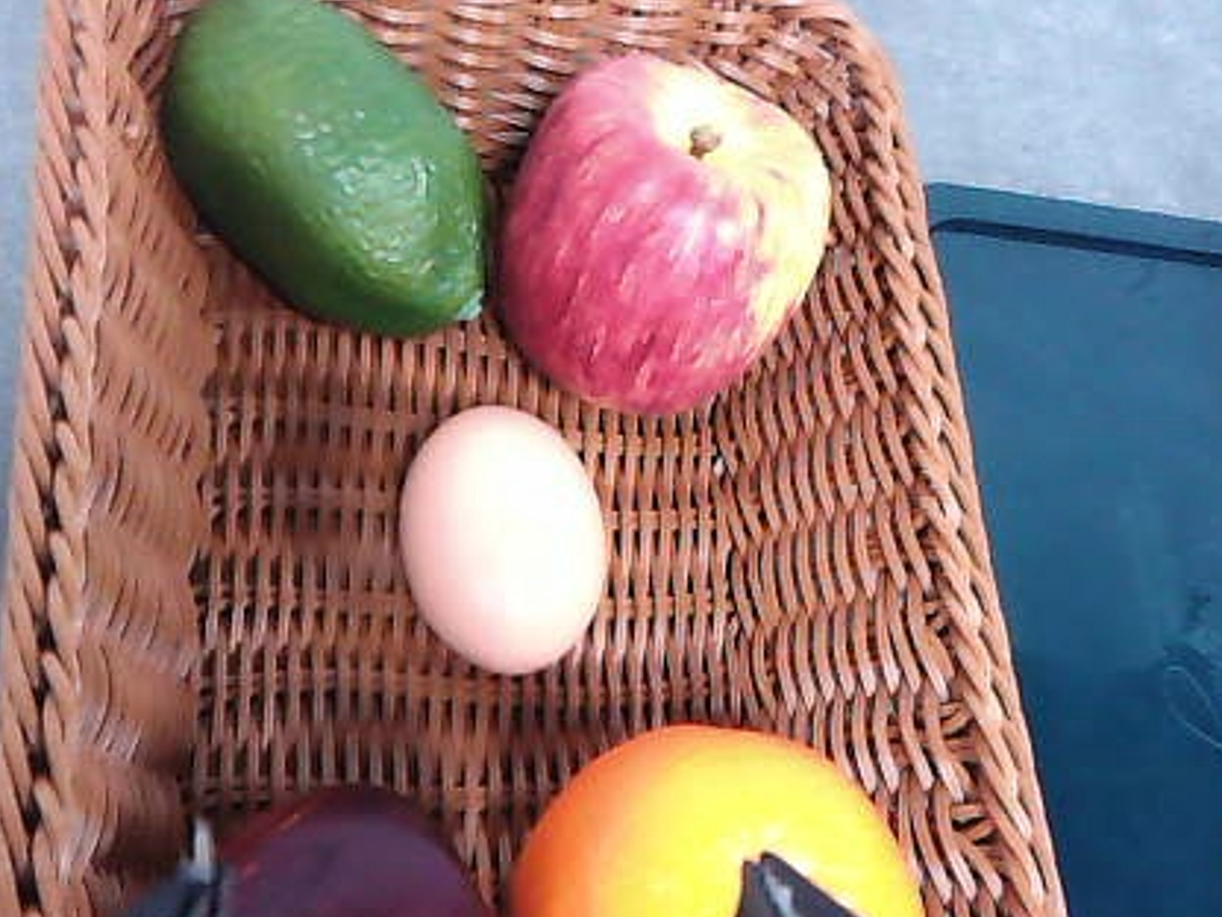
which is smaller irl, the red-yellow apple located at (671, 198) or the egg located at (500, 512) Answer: the egg
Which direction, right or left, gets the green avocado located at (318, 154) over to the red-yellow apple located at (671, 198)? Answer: right
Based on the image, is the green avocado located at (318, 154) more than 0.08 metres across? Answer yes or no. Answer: no
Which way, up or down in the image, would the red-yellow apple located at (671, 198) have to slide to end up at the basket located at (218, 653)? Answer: down
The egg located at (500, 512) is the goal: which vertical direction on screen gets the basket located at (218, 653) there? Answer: up
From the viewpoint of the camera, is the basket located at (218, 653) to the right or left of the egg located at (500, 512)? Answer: left
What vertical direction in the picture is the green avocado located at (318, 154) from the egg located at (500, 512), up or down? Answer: up
